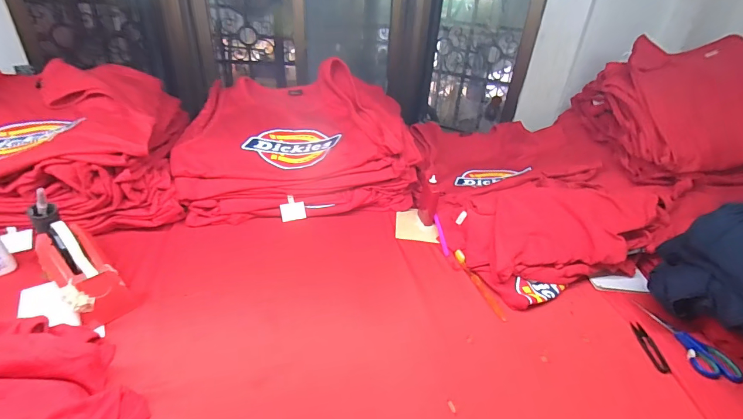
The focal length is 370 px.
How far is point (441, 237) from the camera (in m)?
0.832
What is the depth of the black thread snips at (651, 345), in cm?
64.8
